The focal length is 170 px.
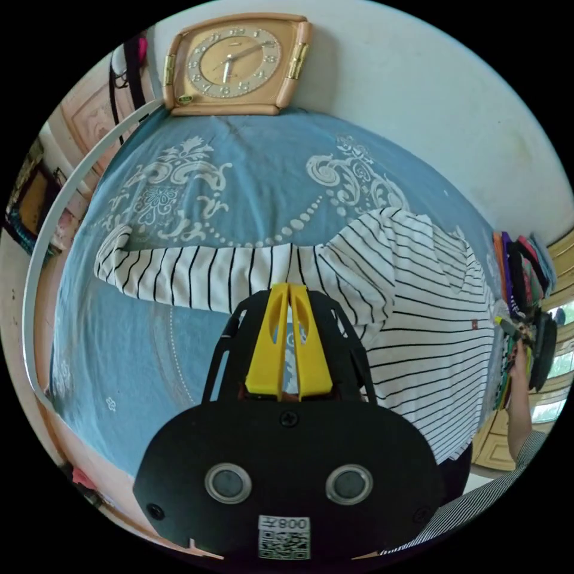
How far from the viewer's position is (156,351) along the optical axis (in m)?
0.19

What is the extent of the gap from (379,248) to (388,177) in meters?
0.27

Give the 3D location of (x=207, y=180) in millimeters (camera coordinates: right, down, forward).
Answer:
(-162, -219, 264)

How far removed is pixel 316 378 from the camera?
0.07 metres

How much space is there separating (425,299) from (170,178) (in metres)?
0.59

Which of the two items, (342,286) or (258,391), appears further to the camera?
(342,286)

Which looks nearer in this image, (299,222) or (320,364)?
(320,364)

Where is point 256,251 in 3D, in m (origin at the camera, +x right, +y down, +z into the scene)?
(-0.048, -0.059, 0.234)

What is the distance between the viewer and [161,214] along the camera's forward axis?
237mm

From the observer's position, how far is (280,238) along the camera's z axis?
0.851 feet

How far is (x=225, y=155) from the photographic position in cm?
28.3

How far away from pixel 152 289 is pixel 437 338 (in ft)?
1.74

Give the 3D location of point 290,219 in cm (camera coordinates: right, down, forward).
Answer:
(0.2, -12.4, 27.1)

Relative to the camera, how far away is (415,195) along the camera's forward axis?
0.36 meters

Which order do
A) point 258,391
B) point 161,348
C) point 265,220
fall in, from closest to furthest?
point 258,391 → point 161,348 → point 265,220

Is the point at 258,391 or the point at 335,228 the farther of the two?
the point at 335,228

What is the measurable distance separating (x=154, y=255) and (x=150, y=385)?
0.20 meters

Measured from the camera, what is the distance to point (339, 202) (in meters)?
0.30

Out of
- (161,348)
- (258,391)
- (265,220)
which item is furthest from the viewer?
(265,220)

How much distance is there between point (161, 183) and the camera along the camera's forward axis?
249 millimetres

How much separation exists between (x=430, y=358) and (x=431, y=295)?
0.430 feet

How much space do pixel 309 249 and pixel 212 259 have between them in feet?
0.48

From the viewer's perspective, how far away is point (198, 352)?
20.3cm
